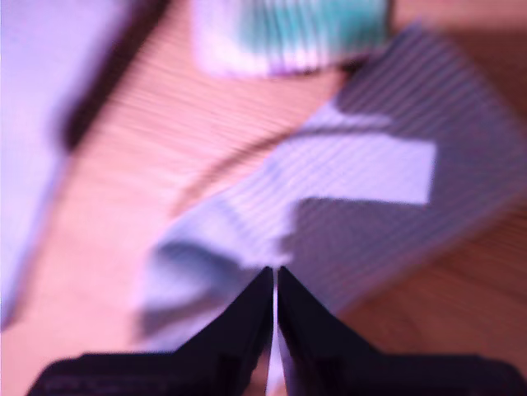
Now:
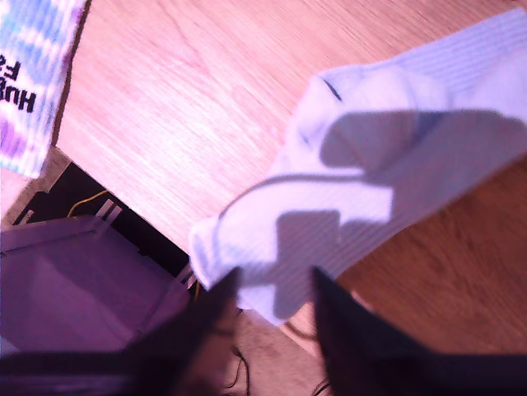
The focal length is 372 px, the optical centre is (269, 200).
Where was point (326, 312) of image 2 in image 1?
on the gripper
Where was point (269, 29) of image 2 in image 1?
[79, 202]
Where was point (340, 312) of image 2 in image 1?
on the gripper
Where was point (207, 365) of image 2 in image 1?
on the gripper
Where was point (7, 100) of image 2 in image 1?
out of view
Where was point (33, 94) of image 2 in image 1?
out of view
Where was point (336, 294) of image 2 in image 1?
on the gripper
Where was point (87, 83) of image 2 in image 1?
out of view
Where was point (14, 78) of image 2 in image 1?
out of view
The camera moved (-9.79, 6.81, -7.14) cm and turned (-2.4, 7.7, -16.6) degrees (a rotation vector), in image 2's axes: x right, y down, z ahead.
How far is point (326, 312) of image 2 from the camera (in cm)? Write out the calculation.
Same point in image 1: it moves with the camera, so can't triangulate
Estimated depth ≈ 10.5 cm
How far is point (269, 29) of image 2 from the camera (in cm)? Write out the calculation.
Same point in image 1: (79, 202)
Lens distortion: small
Corrected for the turn = (79, 202) rotated by (2.4, -7.7, 16.6) degrees = (21, 119)
Disparity in x = 21 - 269 = -248 px
Pixels from centre = 21 - 269 = -248 px
Depth = (focal length · move right - pixels from centre · move ahead) / disparity = (372 · (-9.79) - (-248) · (-7.14)) / (-248) = (-3641.88 - 1770.72) / (-248) = -5412.6 / (-248) = 21.8 cm
